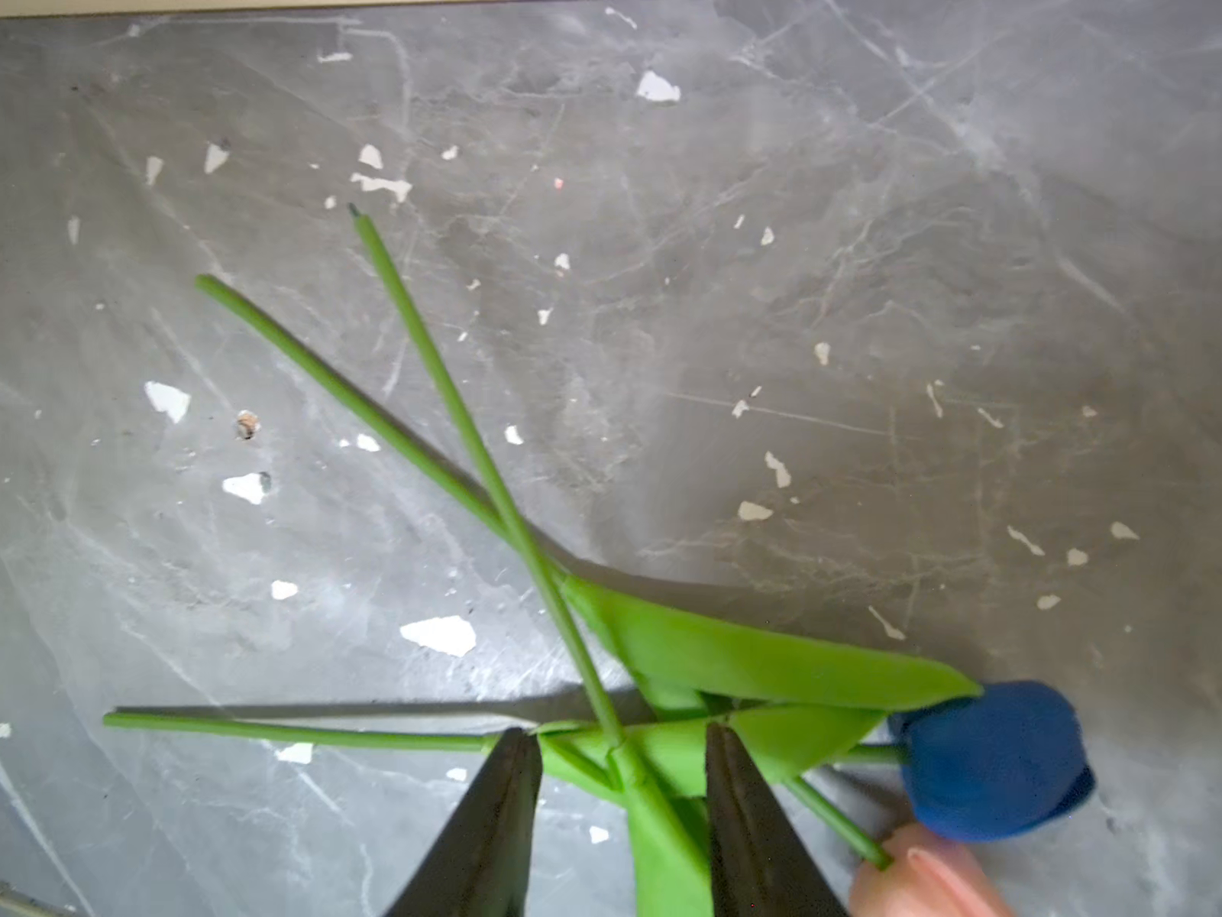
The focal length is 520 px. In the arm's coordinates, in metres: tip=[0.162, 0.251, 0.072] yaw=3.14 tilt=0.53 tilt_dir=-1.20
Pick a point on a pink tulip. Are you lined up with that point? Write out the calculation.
Pink tulip: pixel (922, 881)
Going straight down, the gripper lands at: (650, 654)
Gap right in the image ≈ 0.071 m
Gap up in the image ≈ -0.049 m
Image right, in the arm's axes = (cos(yaw), sin(yaw)) = (cos(3.14), sin(3.14)) = (-1.000, 0.002)
Image up, in the arm's axes = (-sin(yaw), cos(yaw)) = (-0.002, -1.000)
Move = gap right · image right + gap up · image up = 0.071 · (-1.000, 0.002) + (-0.049) · (-0.002, -1.000) = (-0.071, 0.049) m
Goal = tip + move = (0.162, 0.251) + (-0.071, 0.049) = (0.091, 0.300) m
Distance to move = √((-0.071)² + 0.049²) = 0.086 m
Lined up (within 0.02 m)? 0.086 ≥ 0.02, so no
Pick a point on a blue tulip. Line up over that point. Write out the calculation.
Blue tulip: pixel (993, 763)
Going straight down, the gripper lands at: (650, 654)
Gap right in the image ≈ 0.081 m
Gap up in the image ≈ -0.013 m
Image right, in the arm's axes = (cos(yaw), sin(yaw)) = (cos(3.14), sin(3.14)) = (-1.000, 0.002)
Image up, in the arm's axes = (-sin(yaw), cos(yaw)) = (-0.002, -1.000)
Move = gap right · image right + gap up · image up = 0.081 · (-1.000, 0.002) + (-0.013) · (-0.002, -1.000) = (-0.081, 0.013) m
Goal = tip + move = (0.162, 0.251) + (-0.081, 0.013) = (0.081, 0.264) m
Distance to move = √((-0.081)² + 0.013²) = 0.082 m
Lined up to begin with (within 0.02 m)? 0.082 ≥ 0.02, so no
